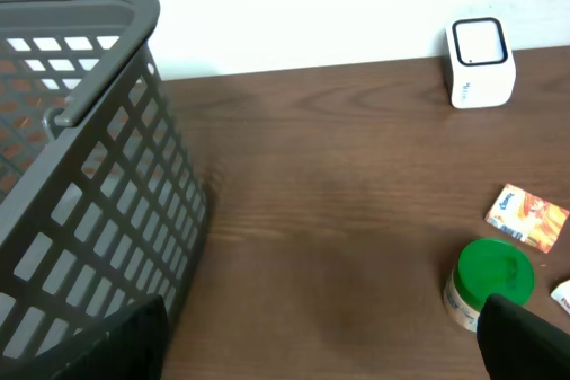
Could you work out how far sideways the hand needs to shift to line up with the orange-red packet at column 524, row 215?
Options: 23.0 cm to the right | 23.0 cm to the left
23.0 cm to the right
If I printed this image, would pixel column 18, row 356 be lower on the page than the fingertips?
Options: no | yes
yes
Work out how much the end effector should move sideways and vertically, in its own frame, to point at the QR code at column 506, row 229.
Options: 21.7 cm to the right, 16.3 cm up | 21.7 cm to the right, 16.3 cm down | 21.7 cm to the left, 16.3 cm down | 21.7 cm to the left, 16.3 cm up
21.7 cm to the right, 16.3 cm down
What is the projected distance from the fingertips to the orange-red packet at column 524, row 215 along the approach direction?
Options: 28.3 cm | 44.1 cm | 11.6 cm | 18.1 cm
28.3 cm
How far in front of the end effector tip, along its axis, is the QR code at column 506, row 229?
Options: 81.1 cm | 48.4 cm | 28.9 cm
28.9 cm
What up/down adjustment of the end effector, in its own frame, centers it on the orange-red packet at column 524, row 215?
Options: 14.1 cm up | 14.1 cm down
14.1 cm down
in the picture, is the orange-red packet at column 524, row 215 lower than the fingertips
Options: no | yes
no
